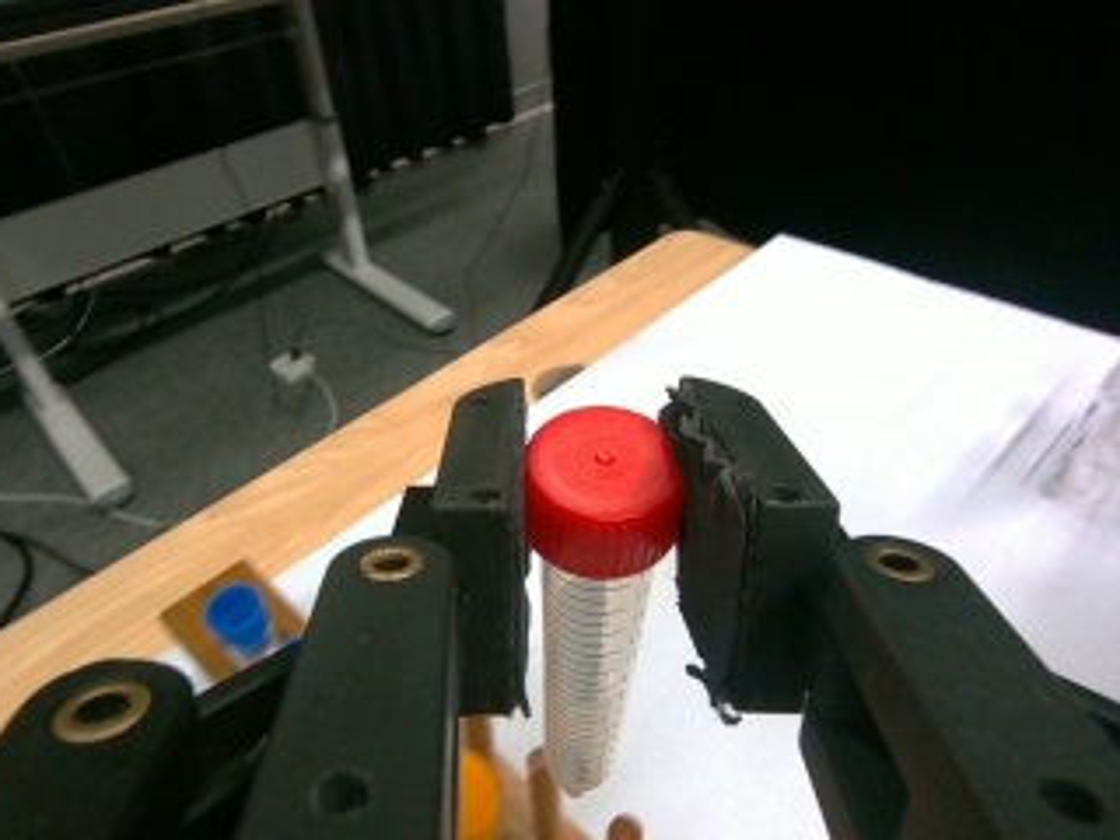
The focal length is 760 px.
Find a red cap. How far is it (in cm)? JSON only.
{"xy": [603, 481], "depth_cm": 9.3}
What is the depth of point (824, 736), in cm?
7.2
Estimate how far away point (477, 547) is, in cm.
7.7
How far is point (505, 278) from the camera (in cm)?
184.1
